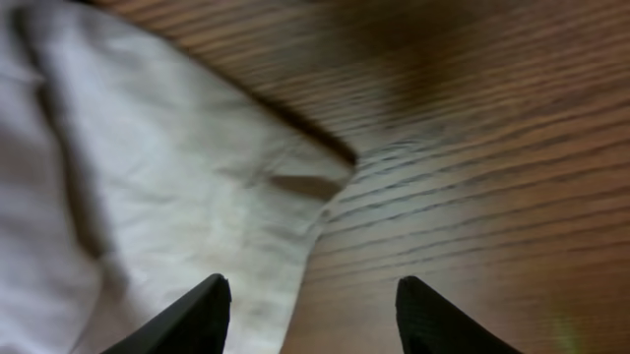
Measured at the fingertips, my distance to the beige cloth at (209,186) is 3.1 in.
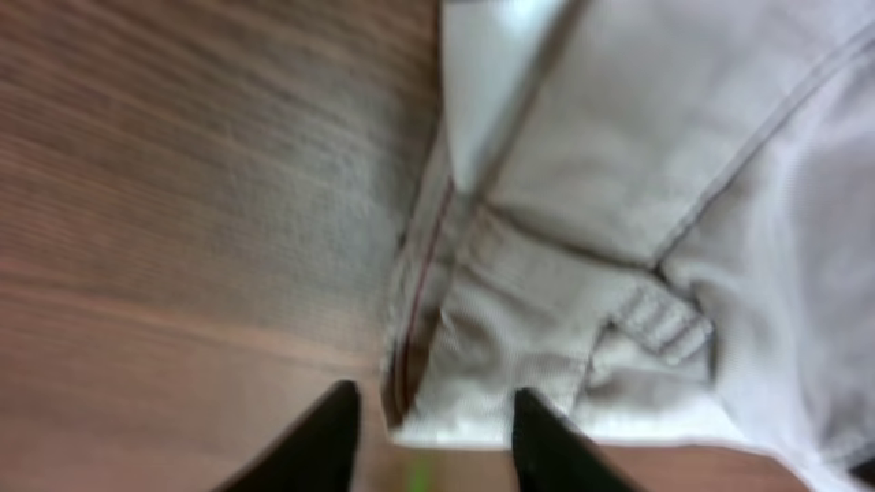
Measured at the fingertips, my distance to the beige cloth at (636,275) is 2.7 in.
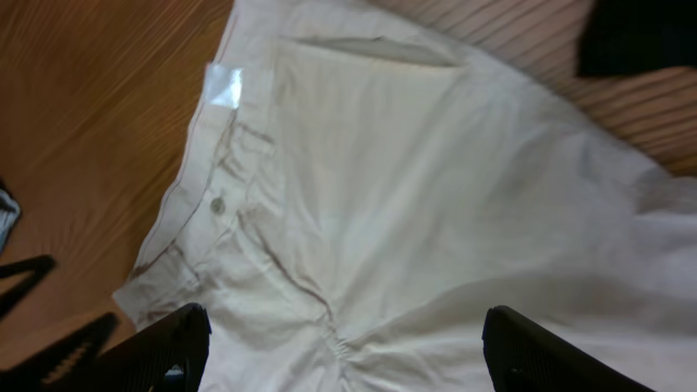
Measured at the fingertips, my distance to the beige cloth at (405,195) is 8.5 in.
